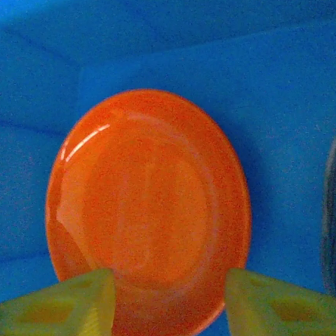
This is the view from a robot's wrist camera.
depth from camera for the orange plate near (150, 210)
0.184 m.
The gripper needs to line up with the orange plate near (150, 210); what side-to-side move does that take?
0.012 m left.
